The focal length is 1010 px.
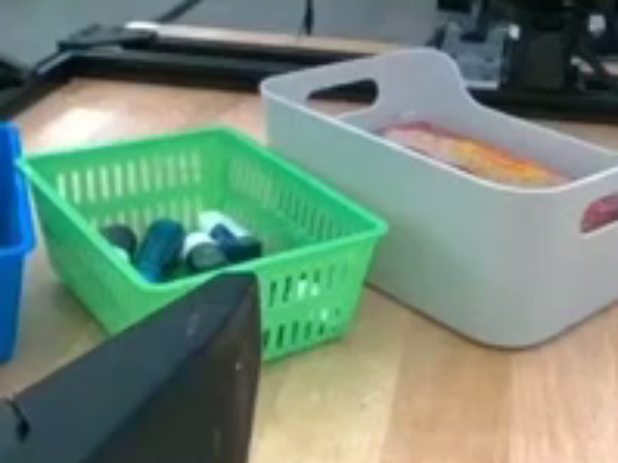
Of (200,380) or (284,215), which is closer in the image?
(200,380)

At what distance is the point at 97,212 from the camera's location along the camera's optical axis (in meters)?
0.519

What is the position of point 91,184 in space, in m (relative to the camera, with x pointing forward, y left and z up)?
(0.515, 0.105, 0.024)

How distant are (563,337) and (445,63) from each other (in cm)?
20.5

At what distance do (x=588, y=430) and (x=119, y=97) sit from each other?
1.558 ft

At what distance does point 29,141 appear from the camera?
2.219 ft

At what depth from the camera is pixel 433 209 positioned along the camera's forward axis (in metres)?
0.436

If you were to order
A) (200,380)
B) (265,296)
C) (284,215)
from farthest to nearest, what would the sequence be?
(284,215), (265,296), (200,380)

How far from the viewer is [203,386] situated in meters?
0.090

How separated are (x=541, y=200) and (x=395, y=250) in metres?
0.077

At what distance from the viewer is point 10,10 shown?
165.70 inches

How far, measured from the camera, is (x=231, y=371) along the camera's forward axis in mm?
97

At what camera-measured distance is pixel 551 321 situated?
17.86 inches

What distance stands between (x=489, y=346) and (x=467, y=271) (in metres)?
0.038

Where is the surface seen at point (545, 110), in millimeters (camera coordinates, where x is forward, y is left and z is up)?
(740, -178, 91)

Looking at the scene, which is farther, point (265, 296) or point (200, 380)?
point (265, 296)

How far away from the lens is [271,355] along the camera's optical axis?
1.448ft

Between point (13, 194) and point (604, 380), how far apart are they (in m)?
0.279

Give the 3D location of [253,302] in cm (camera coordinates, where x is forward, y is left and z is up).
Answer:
(10.4, 0.5, -0.7)

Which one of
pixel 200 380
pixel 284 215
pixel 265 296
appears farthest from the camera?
pixel 284 215

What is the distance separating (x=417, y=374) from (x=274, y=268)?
7.9cm

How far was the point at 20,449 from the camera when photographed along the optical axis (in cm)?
7.2
